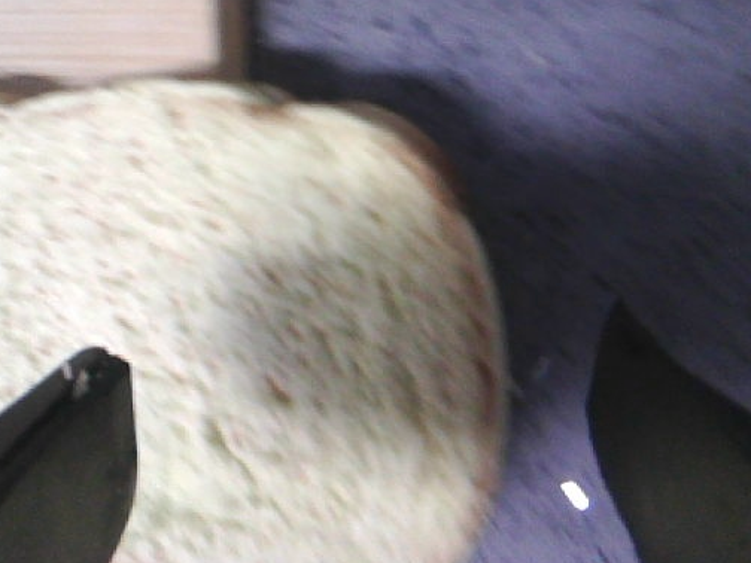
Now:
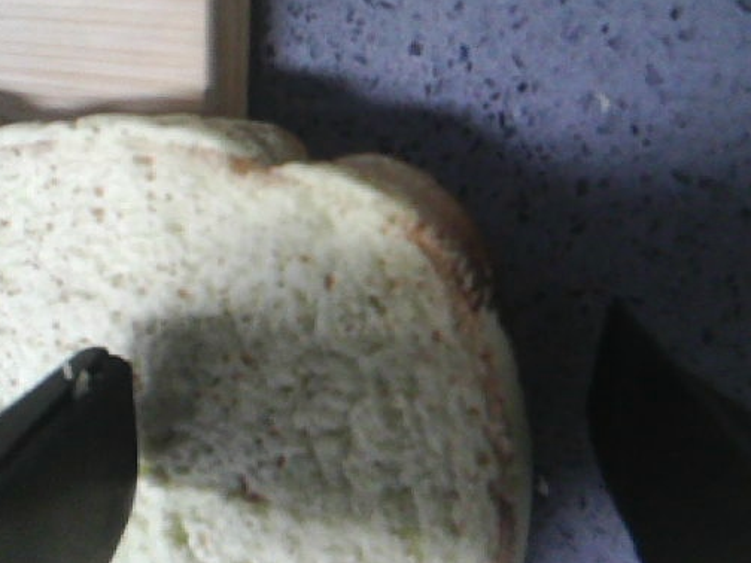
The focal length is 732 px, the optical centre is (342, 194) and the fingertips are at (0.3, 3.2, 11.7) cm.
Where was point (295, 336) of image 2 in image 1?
[309, 249]
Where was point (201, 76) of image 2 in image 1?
[210, 52]
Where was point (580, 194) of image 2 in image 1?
[524, 136]
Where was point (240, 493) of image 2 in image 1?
[268, 390]
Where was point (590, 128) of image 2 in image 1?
[528, 82]
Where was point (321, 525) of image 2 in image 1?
[339, 410]
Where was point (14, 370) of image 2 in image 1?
[62, 307]
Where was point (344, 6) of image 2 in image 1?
out of view
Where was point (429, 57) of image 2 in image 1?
[395, 31]
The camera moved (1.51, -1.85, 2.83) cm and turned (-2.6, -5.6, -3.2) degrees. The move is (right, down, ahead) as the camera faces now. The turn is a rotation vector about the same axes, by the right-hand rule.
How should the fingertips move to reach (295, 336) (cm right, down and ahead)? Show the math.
Same point in image 1: (309, 249)
Lens distortion: small
With the camera's turn undone = (309, 249) rotated by (2.6, 5.6, 3.2) degrees = (378, 216)
Disparity in y = 216 - 336 = -120 px
Pixels from centre = 216 - 194 = 22 px
Depth = (focal length * move down - pixels from centre * move ahead) / disparity = (732 * (-1.85) - 22 * 2.83) / (-120) = (-1354.2 - 62.26) / (-120) = -1416.46 / (-120) = 11.8 cm
Right of the camera = (x - centre x) * depth / focal length = (295 - 342) * 11.8 / 732 = -0.8 cm
Down from the camera = (y - centre y) * depth / focal length = (336 - 194) * 11.8 / 732 = 2.3 cm
From the fingertips = (right, down, depth) - fingertips = (-0.8, 2.3, 11.8) - (0.3, 3.2, 11.7) = (-1.1, -0.9, 0.1) cm
Between the fingers? yes
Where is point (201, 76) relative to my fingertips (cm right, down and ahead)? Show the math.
Same point in image 1: (210, 52)
Lens distortion: small
With the camera's turn undone = (210, 52) rotated by (2.6, 5.6, 3.2) degrees = (291, 14)
Disparity in x = 291 - 201 = 90 px
Pixels from centre = 291 - 342 = -51 px
Depth = (focal length * move right - pixels from centre * move ahead) / disparity = (732 * 1.51 - (-51) * 2.83) / 90 = (1105.32 - (-144.33)) / 90 = 1249.65 / 90 = 13.9 cm
Right of the camera = (x - centre x) * depth / focal length = (201 - 342) * 13.9 / 732 = -2.7 cm
Down from the camera = (y - centre y) * depth / focal length = (76 - 194) * 13.9 / 732 = -2.2 cm
From the fingertips = (right, down, depth) - fingertips = (-2.7, -2.2, 13.9) - (0.3, 3.2, 11.7) = (-3.0, -5.4, 2.2) cm
Between the fingers? no
